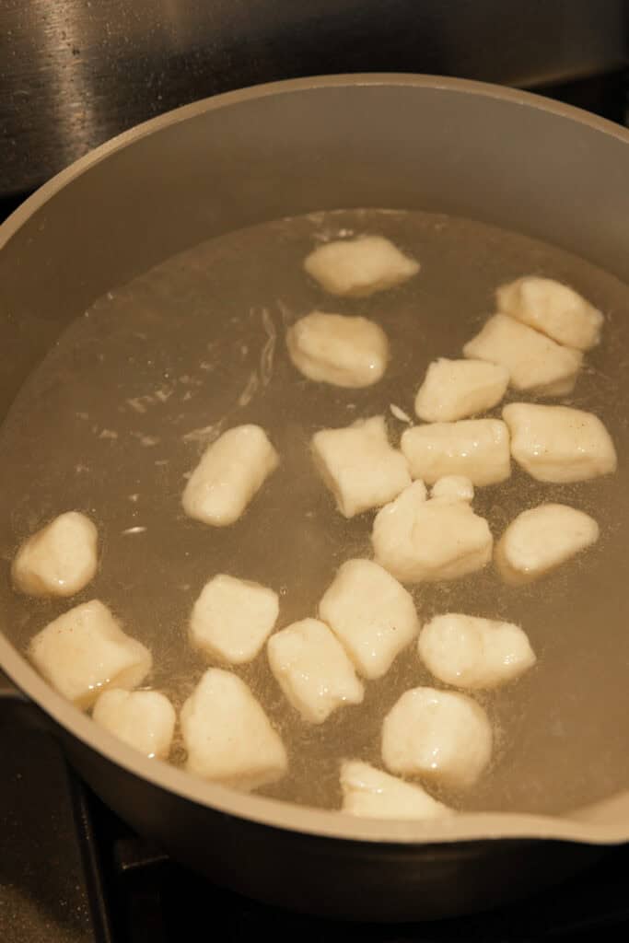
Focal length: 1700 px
**Which one is closer to the lens, the point at [457, 163] or the point at [76, 640], in this image?**
the point at [76, 640]

**Estimate depth: the point at [383, 500]. [cm]**
~58.6 cm

**Guess how far the dough piece at [369, 616] is from the lens. [cm]**
~55.6 cm

**At what distance from the camera does the point at [536, 286] appear? [cm]**
~63.9 cm

